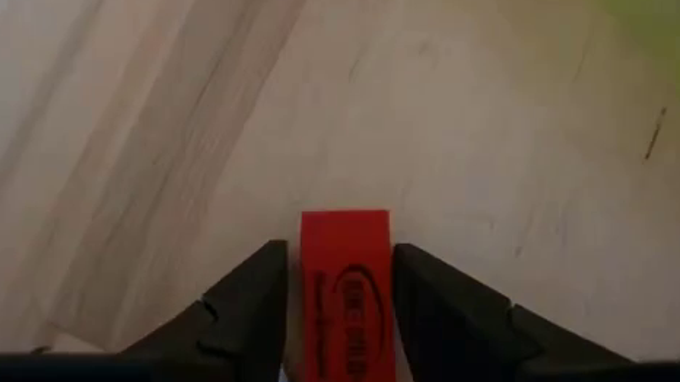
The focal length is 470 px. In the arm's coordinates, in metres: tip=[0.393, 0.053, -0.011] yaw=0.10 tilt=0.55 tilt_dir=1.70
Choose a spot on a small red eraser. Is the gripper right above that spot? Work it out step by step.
Small red eraser: at (346, 252)
Where the gripper would land: (349, 269)
Offset right in the picture ~ -0.002 m
Offset up in the picture ~ 0.003 m
Picture right, in the arm's axes = (cos(yaw), sin(yaw)) = (cos(0.10), sin(0.10)) = (0.995, 0.100)
Picture up, in the arm's axes = (-sin(yaw), cos(yaw)) = (-0.100, 0.995)
Move = offset right * picture right + offset up * picture up = -0.002 * (0.995, 0.100) + 0.003 * (-0.100, 0.995) = (-0.002, 0.003) m
Target = tip + move = (0.393, 0.053) + (-0.002, 0.003) = (0.391, 0.056) m
Length of the move = sqrt((-0.002)**2 + 0.003**2) = 0.004 m
Lined up (within 0.02 m)? 0.004 < 0.02, so yes
